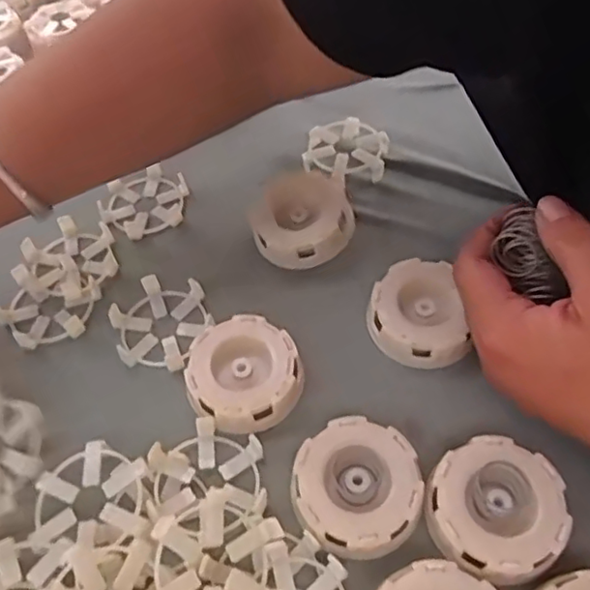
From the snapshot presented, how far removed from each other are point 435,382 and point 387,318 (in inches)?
1.74

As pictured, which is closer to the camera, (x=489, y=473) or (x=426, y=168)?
(x=489, y=473)

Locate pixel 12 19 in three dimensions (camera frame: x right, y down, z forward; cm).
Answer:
(-24.3, -23.6, 51.3)

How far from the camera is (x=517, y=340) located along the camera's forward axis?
0.871 ft

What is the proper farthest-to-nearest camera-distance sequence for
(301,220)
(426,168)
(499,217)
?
1. (426,168)
2. (301,220)
3. (499,217)

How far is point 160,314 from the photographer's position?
0.365 metres

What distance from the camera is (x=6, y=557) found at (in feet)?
0.889

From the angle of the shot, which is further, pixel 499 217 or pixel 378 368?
pixel 378 368

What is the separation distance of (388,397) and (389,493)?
63 mm

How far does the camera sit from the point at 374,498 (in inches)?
10.99

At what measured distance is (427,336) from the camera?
324mm

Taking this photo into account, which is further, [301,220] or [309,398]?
[301,220]

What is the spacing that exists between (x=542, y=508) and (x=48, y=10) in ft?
1.714

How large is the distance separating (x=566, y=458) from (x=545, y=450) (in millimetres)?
10

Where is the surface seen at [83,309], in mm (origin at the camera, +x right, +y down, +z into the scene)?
(-131, 9, 370)

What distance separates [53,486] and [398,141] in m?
0.308

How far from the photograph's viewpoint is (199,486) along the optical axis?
0.984 ft

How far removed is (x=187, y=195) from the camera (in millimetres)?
419

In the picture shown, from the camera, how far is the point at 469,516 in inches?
10.67

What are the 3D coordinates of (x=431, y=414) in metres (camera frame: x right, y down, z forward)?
(0.073, 0.064, 0.320)

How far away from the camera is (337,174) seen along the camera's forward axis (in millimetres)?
404

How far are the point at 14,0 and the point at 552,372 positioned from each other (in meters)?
0.548

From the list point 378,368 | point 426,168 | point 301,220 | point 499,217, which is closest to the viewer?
point 499,217
